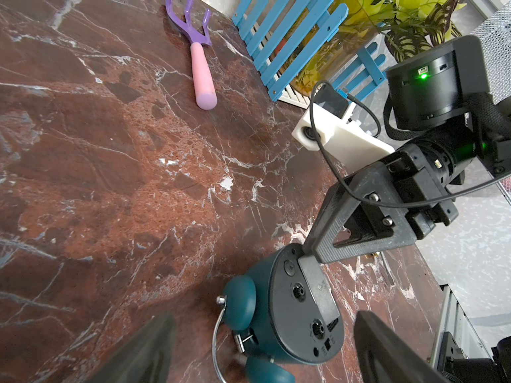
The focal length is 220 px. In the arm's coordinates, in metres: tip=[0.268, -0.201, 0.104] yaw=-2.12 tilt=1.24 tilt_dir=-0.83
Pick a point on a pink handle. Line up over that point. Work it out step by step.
Pink handle: pixel (204, 86)
Spot straight below the gripper: (177, 347)
Error right in the image ≈ -0.039 m, ignoring height (the point only appears right of the landing spot because of the viewpoint)
Error up in the image ≈ 0.249 m
Image right, in the arm's axes = (cos(yaw), sin(yaw)) = (cos(-2.12), sin(-2.12)) = (-0.522, -0.853)
Image up, in the arm's axes = (-sin(yaw), cos(yaw)) = (0.853, -0.522)
Move = error right × image right + error up × image up = -0.039 × (-0.522, -0.853) + 0.249 × (0.853, -0.522) = (0.233, -0.097) m
New position = tip + move = (0.268, -0.201) + (0.233, -0.097) = (0.501, -0.298) m
Length of the move = √(0.233² + (-0.097)²) = 0.252 m
Lined up before moving (within 0.02 m)? 0.252 ≥ 0.02, so no
